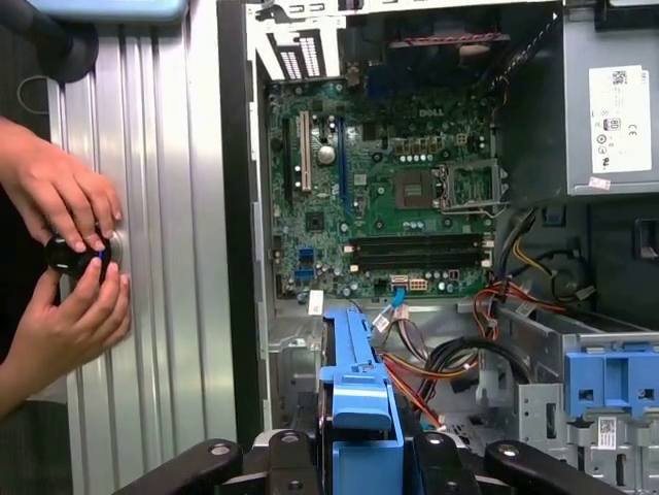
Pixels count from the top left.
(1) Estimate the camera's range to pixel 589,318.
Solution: Approx. 386 millimetres
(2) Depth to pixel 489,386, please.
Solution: Approx. 413 millimetres
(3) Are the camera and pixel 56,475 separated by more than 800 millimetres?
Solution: Yes
